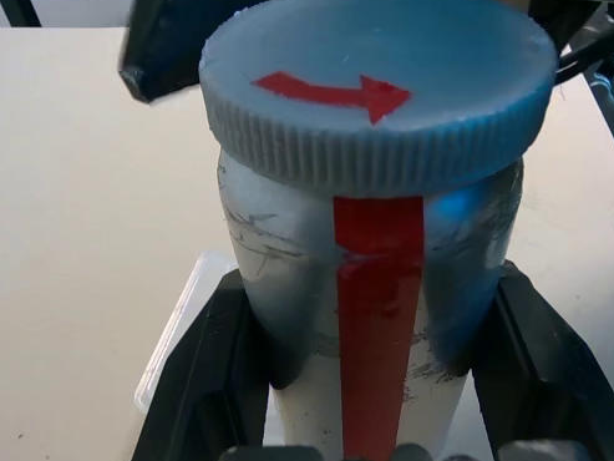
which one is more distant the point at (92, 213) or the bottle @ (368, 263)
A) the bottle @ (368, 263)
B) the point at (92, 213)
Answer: B)
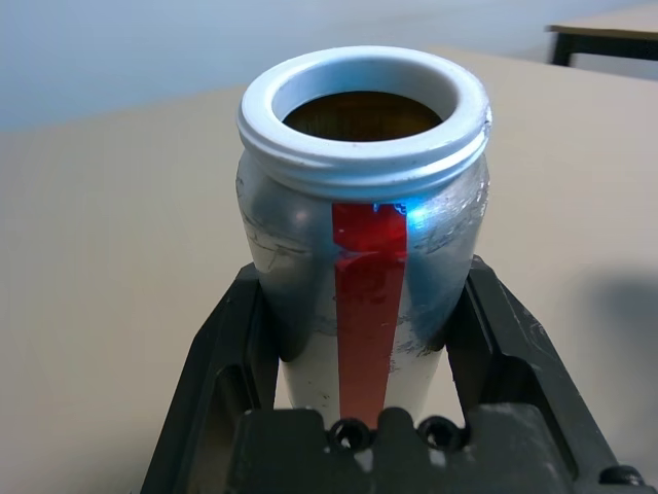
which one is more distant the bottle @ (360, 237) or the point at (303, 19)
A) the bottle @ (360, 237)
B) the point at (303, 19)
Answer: B)
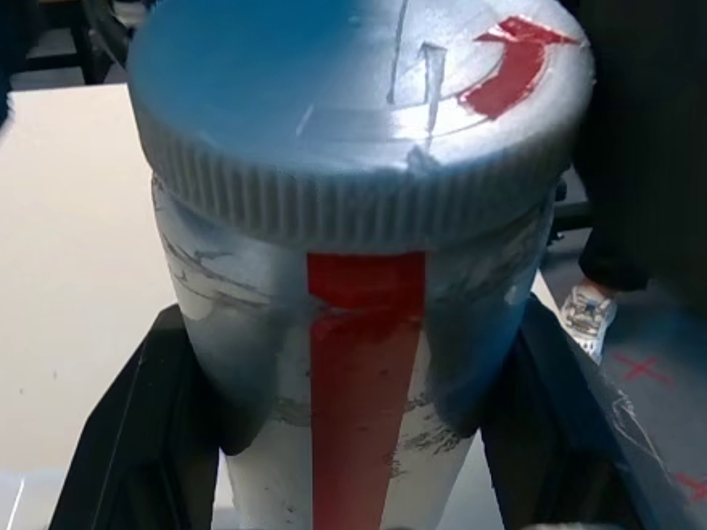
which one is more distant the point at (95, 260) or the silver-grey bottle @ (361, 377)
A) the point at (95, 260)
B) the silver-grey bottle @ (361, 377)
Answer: A)
